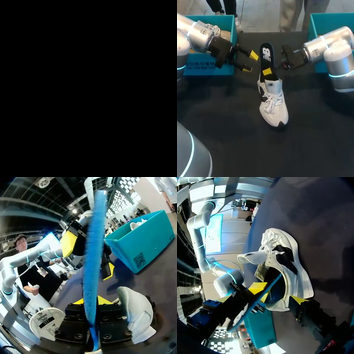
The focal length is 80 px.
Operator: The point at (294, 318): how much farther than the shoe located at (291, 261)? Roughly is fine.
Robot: Approximately 4 cm.
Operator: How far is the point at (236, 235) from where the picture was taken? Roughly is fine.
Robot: Approximately 240 cm.
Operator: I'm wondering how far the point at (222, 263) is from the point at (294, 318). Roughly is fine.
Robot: Approximately 223 cm.
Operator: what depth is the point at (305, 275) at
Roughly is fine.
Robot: Approximately 19 cm.
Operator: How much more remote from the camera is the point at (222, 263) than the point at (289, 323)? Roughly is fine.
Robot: Approximately 175 cm.
